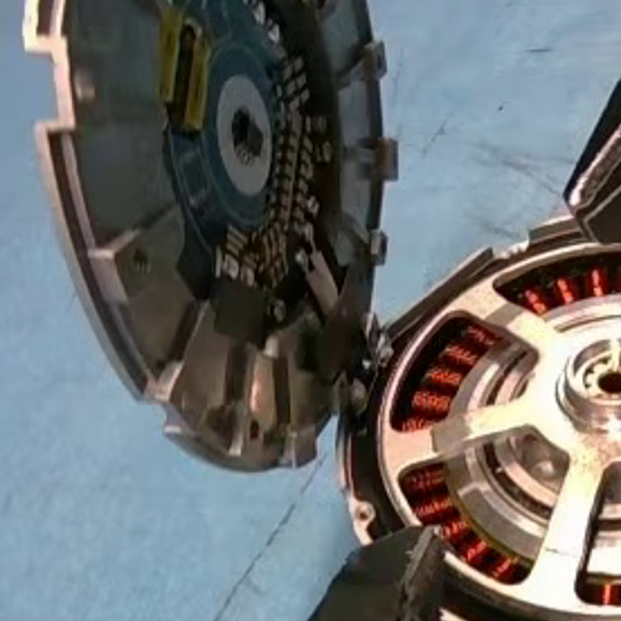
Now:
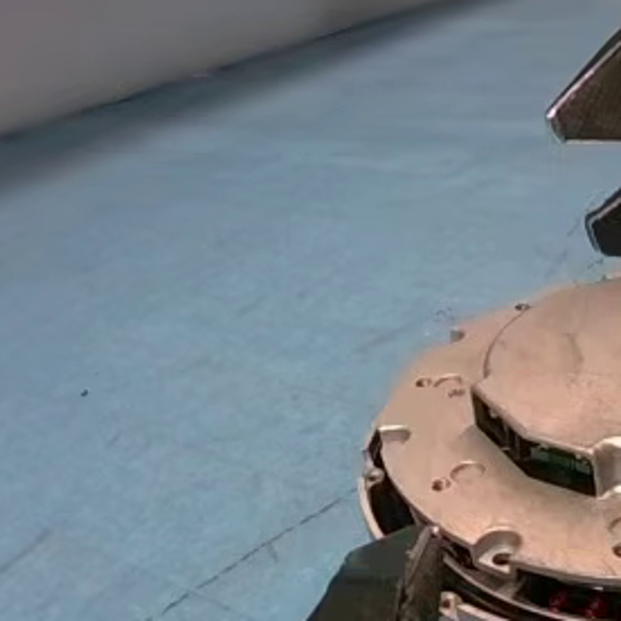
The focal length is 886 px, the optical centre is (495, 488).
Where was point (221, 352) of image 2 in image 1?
[73, 356]
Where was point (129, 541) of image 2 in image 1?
out of view
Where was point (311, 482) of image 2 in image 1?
[254, 492]
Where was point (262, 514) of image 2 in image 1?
[219, 545]
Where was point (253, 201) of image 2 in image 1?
[8, 141]
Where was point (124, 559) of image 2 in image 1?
out of view
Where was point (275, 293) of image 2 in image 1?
hidden
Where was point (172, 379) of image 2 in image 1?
[33, 406]
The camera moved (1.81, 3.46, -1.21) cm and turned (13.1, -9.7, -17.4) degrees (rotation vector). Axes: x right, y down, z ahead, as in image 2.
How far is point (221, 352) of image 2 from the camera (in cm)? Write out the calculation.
In image 1: (73, 356)
Lens distortion: small
With the camera's turn undone = (73, 356) rotated by (-13.1, 9.7, 17.4) degrees = (274, 470)
Disparity in y = 470 - 352 = 118 px
Pixels from centre = 470 - 488 = -18 px
Depth = (focal length * move down - pixels from centre * move ahead) / disparity = (886 * 3.46 - (-18) * (-1.21)) / 118 = (3065.56 - 21.78) / 118 = 3043.78 / 118 = 25.8 cm
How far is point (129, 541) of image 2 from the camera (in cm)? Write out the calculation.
In image 1: out of view, so can't triangulate
Estimated depth: about 19.3 cm
